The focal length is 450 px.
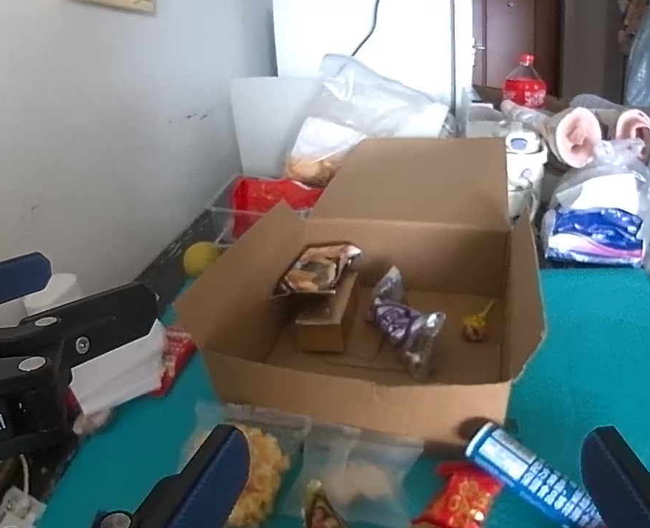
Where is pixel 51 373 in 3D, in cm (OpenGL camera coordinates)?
(-6.4, -2.3, -8.7)

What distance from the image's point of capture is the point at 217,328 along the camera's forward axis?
36.4 cm

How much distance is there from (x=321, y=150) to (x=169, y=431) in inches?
18.72

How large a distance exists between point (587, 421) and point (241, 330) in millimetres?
317

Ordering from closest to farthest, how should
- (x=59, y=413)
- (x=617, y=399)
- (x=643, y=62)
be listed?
(x=59, y=413), (x=617, y=399), (x=643, y=62)

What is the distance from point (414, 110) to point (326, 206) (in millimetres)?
236

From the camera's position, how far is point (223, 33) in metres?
0.971

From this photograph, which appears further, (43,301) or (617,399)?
(43,301)

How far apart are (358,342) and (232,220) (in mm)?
274

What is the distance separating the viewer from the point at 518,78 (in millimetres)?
834

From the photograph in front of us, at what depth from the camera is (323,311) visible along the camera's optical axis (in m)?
0.437

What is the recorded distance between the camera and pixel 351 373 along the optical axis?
41.0 centimetres

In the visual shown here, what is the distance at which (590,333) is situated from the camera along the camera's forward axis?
0.405 m

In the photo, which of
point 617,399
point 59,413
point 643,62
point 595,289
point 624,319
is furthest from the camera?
point 643,62

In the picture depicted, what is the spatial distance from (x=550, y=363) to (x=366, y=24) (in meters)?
0.949

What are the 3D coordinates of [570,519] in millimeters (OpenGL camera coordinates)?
(143, -156, -208)

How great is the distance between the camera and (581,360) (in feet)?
1.235

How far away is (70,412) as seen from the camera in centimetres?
39.3

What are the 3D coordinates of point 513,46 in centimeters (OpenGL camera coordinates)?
(154.2, 195.5, -332.4)

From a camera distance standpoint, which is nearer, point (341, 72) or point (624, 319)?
point (624, 319)

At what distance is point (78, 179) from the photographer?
573 millimetres

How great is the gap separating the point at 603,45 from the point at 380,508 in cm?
341.5

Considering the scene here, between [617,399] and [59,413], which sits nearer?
[59,413]
